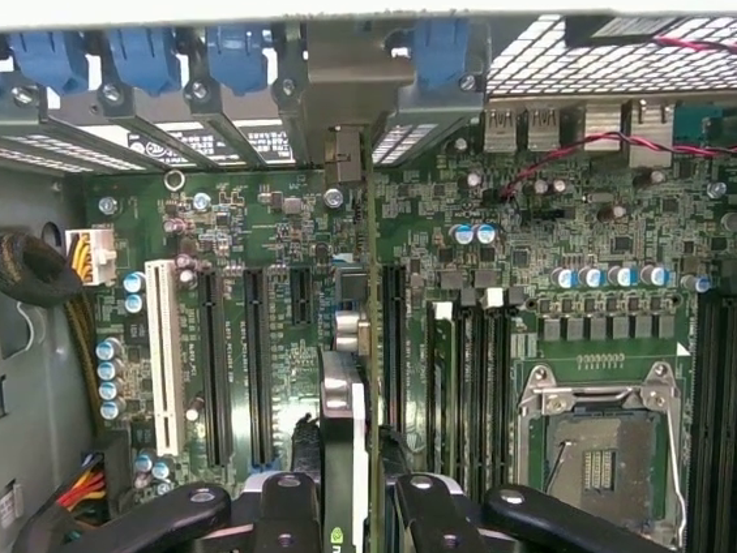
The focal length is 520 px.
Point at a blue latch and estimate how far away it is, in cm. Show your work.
Location: (144, 55)
Edge pixels: (114, 66), (176, 53)
Size in the image = √((176 − 114)² + (66 − 53)²) = 63 px
Real size ≈ 1.3 cm
Depth = focal length × real size / size in the image = 520 × 1.3 / 63 = 10.7 cm
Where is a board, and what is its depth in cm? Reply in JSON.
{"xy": [243, 224], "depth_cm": 22.8}
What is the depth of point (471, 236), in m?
0.22
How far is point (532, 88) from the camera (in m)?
0.18
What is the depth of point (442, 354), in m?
0.22
